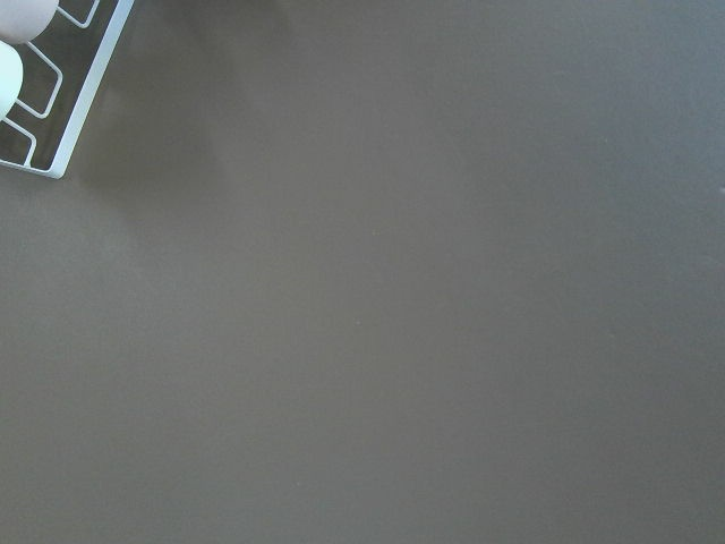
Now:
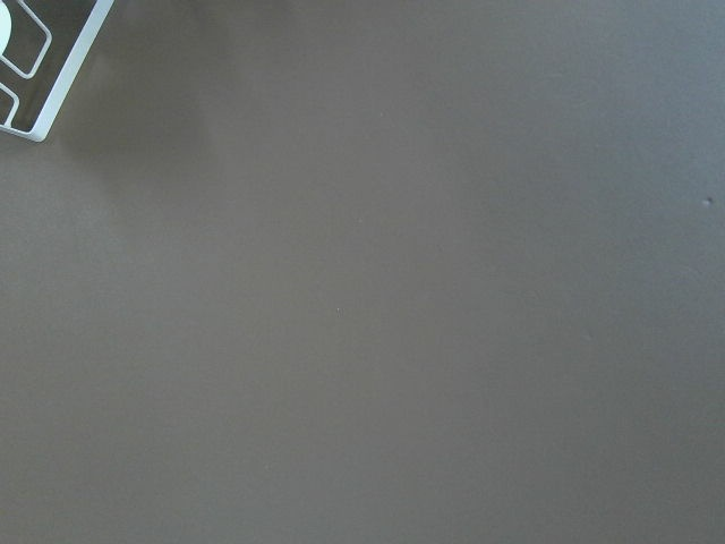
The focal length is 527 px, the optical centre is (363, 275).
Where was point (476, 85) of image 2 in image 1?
[478, 99]
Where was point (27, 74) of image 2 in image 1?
[42, 114]
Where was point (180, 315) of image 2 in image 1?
[202, 340]
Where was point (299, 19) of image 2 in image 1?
[301, 44]
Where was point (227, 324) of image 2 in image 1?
[247, 347]
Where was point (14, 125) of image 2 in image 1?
[33, 164]
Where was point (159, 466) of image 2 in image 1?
[189, 488]
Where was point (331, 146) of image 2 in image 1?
[339, 168]
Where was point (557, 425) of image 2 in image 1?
[576, 433]
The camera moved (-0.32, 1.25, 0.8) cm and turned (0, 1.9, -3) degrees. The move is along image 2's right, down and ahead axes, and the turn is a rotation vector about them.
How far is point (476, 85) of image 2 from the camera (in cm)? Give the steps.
Same point in image 1: (478, 99)
Lens distortion: small
Corrected for the turn = (478, 99) rotated by (0, -1.9, 3) degrees = (469, 106)
Parallax in y = 106 - 85 = 21 px
Pixels from centre = 106 - 275 = -169 px
Depth = (focal length * move down - pixels from centre * move ahead) / parallax = (527 * 1.25 - (-169) * 0.8) / 21 = (658.75 - (-135.2)) / 21 = 793.95 / 21 = 37.8 cm
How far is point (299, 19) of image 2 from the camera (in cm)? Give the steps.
Same point in image 1: (301, 44)
Lens distortion: small
Corrected for the turn = (301, 44) rotated by (0, -1.9, 3) degrees = (295, 40)
Parallax in y = 40 - 19 = 21 px
Pixels from centre = 40 - 275 = -235 px
Depth = (focal length * move down - pixels from centre * move ahead) / parallax = (527 * 1.25 - (-235) * 0.8) / 21 = (658.75 - (-188)) / 21 = 846.75 / 21 = 40.3 cm
